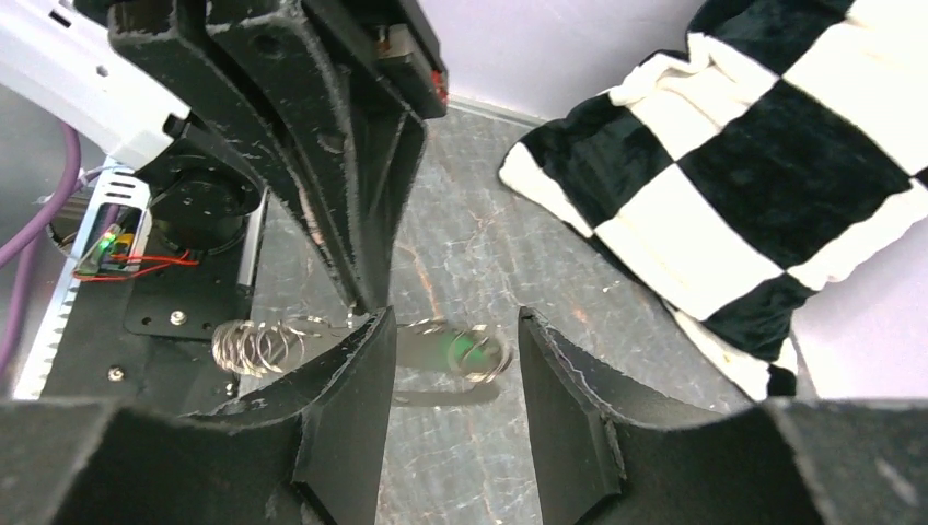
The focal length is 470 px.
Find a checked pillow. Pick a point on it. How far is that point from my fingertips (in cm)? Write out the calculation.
Where the fingertips would meet: pixel (456, 317), depth ≈ 15.0 cm
Checked pillow: pixel (754, 164), depth ≈ 45.9 cm
Forward = object depth − fingertip depth = 45.9 − 15.0 = 30.9 cm
Right of the fingertips ≈ 28.8 cm
Down from the fingertips ≈ -11.4 cm
Total distance = √(forward² + right² + down²) = √(30.9² + 28.8² + (-11.4)²) = 43.8 cm
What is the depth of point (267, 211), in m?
0.434
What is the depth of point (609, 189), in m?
0.549
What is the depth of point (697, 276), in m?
0.524
